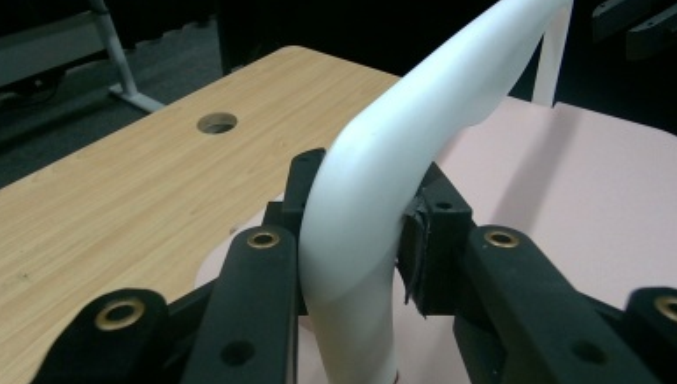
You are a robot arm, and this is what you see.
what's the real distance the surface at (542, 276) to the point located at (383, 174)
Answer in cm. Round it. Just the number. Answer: 4
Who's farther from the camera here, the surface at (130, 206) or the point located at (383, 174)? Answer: surface at (130, 206)
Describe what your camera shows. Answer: A black gripper with brass-coloured fittings is around a smooth, bent white object, above a wood-grain table with a round hole and a pale pink surface, with a dark background behind.
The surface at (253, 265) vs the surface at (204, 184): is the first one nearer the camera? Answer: yes
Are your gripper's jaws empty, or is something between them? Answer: Something is between them: a smooth white curved object.
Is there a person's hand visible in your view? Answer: No, there is no person's hand in view.
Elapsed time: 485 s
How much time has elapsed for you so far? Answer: 485 seconds have elapsed.
